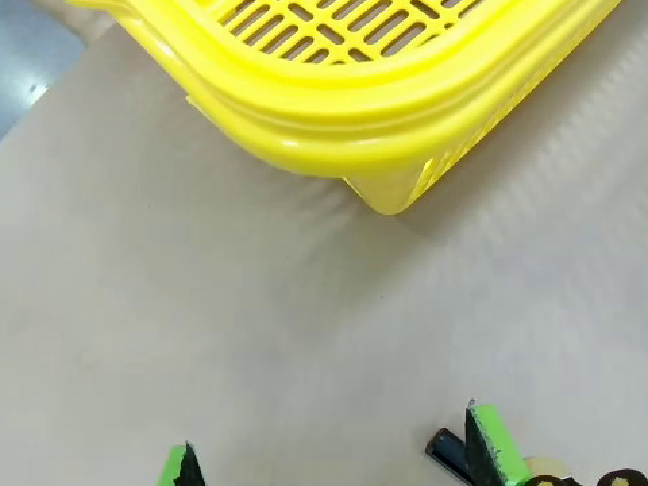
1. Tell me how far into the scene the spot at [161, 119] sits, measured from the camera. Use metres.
~0.283m
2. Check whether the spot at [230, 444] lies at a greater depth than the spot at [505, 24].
Yep
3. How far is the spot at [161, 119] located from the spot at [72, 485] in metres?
~0.235m
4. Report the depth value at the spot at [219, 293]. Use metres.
~0.257m
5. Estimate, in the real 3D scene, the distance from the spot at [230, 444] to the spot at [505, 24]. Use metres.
~0.229m
